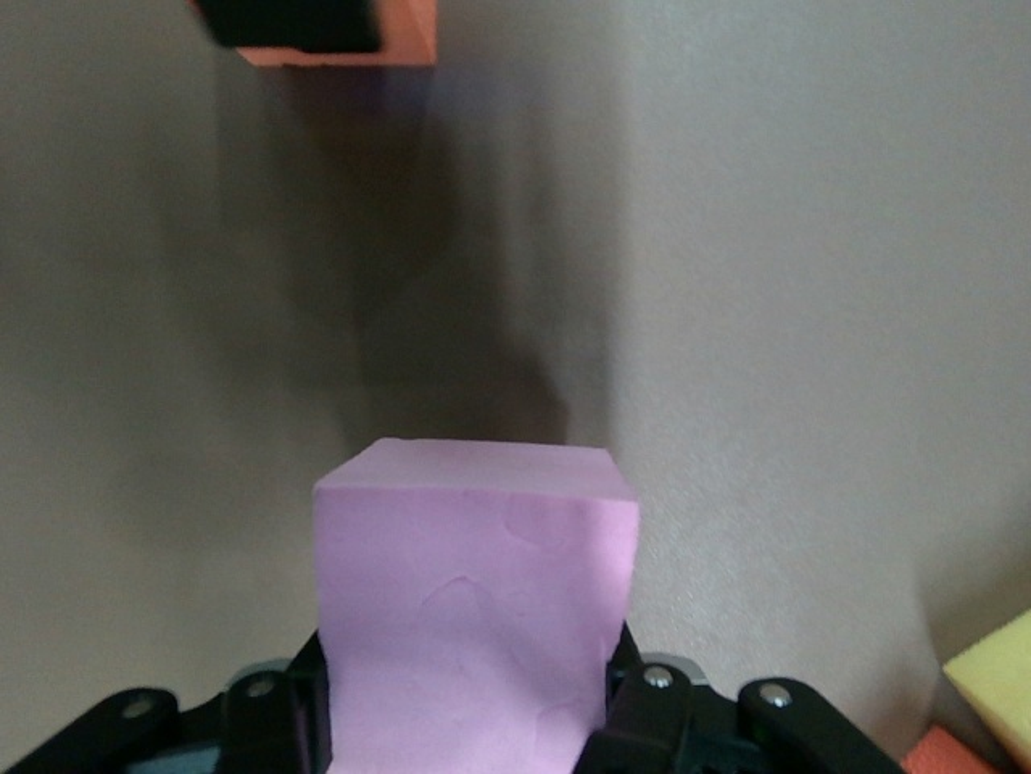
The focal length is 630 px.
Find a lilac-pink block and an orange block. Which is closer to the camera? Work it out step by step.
Lilac-pink block: at (474, 563), depth ≈ 11.2 cm
Orange block: at (413, 47), depth ≈ 19.0 cm
Depths: 11.2 < 19.0
Closer: lilac-pink block
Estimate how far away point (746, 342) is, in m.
0.203
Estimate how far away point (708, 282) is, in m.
0.202
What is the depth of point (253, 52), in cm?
19.5
